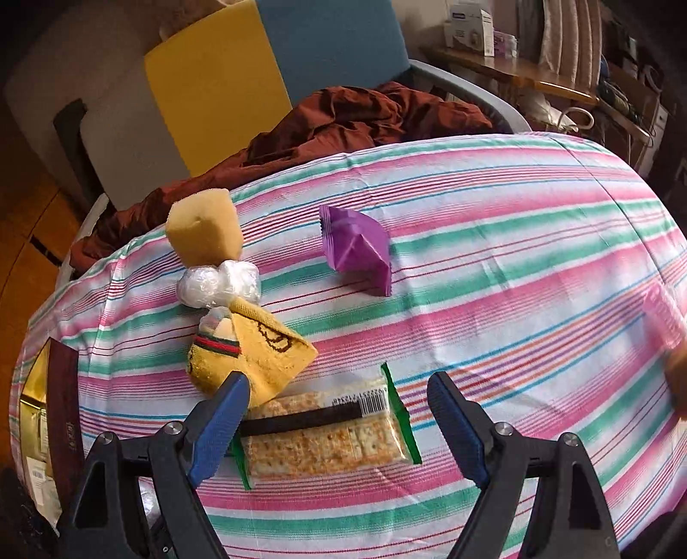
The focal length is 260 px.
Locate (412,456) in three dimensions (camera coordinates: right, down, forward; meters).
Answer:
(0.040, 0.082, 0.118)

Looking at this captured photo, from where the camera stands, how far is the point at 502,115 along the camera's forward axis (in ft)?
1.063

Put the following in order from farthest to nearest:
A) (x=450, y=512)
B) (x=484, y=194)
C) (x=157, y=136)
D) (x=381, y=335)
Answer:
(x=157, y=136) → (x=484, y=194) → (x=381, y=335) → (x=450, y=512)

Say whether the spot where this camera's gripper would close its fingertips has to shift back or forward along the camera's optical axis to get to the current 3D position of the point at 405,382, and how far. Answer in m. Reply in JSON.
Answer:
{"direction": "forward", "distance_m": 0.025}

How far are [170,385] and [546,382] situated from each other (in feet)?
0.929

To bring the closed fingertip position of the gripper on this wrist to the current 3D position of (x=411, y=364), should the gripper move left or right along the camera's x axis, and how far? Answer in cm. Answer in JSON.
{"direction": "right", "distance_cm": 4.6}

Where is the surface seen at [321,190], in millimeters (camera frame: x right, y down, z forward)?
(-16, -112, 253)

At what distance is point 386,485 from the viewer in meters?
0.124

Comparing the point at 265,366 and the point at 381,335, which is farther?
the point at 381,335

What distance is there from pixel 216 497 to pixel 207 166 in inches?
33.72

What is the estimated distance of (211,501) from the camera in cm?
13.0

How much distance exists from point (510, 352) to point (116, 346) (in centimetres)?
36.9

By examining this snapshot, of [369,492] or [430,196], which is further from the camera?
[430,196]

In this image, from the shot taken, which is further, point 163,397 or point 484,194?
point 484,194

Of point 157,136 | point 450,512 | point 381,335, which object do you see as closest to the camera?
point 450,512

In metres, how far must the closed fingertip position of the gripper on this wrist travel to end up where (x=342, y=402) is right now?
0.019

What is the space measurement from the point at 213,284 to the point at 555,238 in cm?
29.3

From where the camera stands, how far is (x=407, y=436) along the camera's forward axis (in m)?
0.123

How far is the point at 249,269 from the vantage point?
0.658 ft

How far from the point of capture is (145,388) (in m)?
0.183

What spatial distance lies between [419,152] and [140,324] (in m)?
0.360

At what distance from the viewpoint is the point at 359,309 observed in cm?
18.4

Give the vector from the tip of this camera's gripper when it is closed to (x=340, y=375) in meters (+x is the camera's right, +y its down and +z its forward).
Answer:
(0.001, 0.011, 0.035)

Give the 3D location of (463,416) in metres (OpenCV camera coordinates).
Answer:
(0.044, 0.040, 0.078)

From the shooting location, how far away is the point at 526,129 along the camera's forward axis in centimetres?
31.4

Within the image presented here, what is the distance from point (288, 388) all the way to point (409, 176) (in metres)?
0.224

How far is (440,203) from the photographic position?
21.6cm
